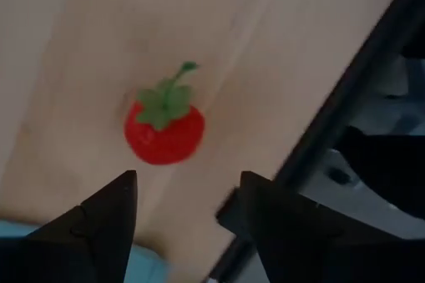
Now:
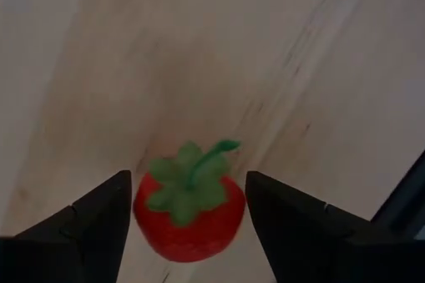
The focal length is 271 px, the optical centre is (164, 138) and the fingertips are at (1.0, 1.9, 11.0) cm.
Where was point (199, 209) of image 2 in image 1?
[171, 119]
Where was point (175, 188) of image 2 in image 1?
[154, 107]
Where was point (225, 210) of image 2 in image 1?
[190, 123]
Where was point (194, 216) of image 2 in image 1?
[167, 124]
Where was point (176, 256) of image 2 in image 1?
[153, 158]
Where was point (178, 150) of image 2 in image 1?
[153, 87]
